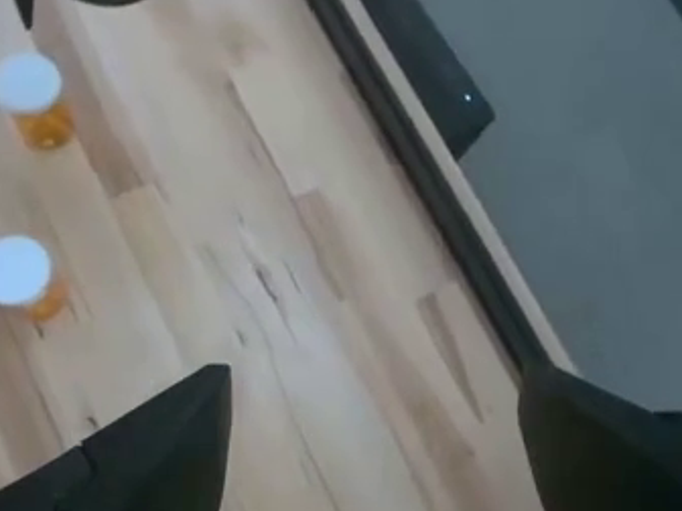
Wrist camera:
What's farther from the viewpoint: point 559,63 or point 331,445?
point 559,63
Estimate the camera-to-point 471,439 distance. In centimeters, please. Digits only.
49.4
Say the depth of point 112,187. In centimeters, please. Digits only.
49.7
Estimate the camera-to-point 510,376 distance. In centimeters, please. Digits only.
51.6
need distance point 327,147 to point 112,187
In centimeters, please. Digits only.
17.3
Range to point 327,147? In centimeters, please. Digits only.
54.3
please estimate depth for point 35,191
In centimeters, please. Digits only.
48.4
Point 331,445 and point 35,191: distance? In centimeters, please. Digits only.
28.9
